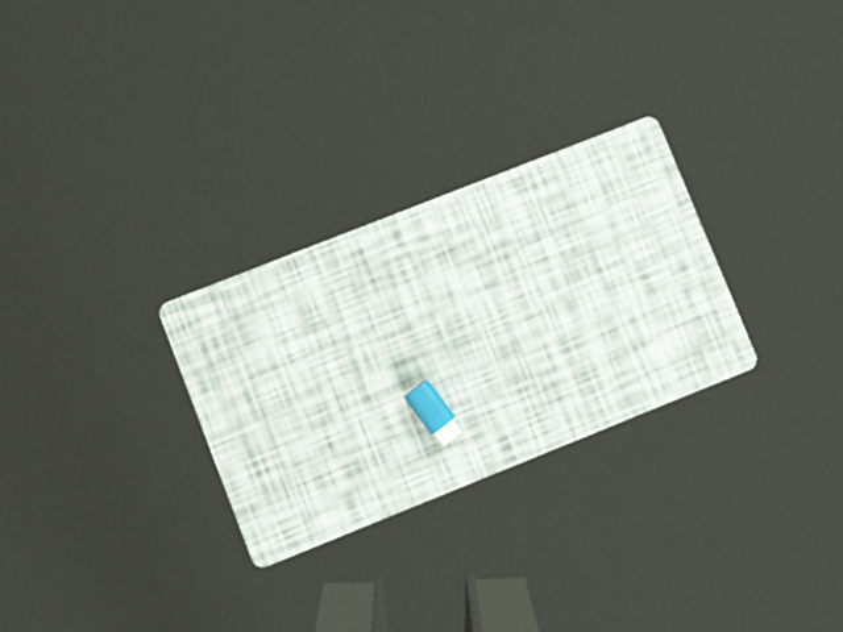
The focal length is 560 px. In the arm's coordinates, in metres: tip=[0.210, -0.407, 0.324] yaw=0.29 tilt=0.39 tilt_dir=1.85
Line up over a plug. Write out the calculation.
Plug: at (432, 411)
Going straight down, the gripper lands at: (414, 422)
Offset right in the image ≈ 0.015 m
Offset up in the image ≈ 0.010 m
Image right, in the arm's axes = (cos(yaw), sin(yaw)) = (cos(0.29), sin(0.29)) = (0.958, 0.286)
Image up, in the arm's axes = (-sin(yaw), cos(yaw)) = (-0.286, 0.958)
Move = offset right * image right + offset up * image up = 0.015 * (0.958, 0.286) + 0.010 * (-0.286, 0.958) = (0.012, 0.014) m
Target = tip + move = (0.210, -0.407) + (0.012, 0.014) = (0.222, -0.393) m
Distance to move = sqrt(0.012^2 + 0.014^2) = 0.018 m
Lined up before the move (within 0.02 m)? 0.018 < 0.02, so yes
